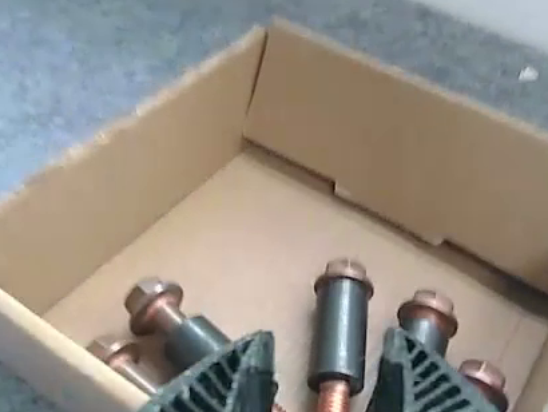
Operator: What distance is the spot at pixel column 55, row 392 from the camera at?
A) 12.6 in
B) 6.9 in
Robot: B
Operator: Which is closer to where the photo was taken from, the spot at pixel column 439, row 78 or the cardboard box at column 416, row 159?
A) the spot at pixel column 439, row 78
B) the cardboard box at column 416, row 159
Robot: B
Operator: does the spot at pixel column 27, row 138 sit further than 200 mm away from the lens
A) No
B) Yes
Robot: B
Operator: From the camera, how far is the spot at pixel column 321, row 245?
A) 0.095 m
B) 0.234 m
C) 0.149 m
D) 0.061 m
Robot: B
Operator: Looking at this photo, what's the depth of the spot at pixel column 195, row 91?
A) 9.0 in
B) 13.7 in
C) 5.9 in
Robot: A
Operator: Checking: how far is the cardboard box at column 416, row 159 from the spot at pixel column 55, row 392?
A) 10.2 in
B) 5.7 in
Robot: B
